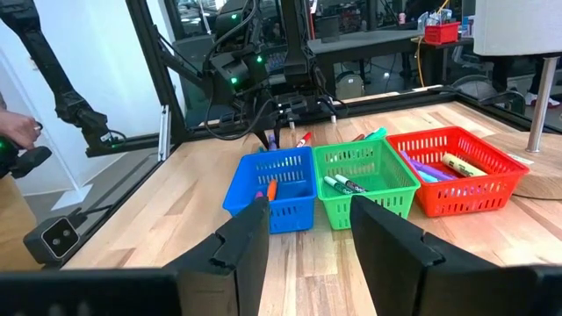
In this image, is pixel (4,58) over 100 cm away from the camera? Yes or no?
Yes
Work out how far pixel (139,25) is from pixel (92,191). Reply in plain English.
Looks like 228.0 cm.
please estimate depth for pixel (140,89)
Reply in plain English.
Roughly 306.1 cm from the viewpoint.
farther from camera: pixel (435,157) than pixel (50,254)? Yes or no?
Yes
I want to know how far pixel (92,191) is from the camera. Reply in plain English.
The camera is 241.5 cm from pixel (92,191).
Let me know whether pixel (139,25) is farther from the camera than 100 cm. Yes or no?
No
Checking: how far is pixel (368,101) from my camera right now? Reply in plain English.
Estimated at 76.4 cm.
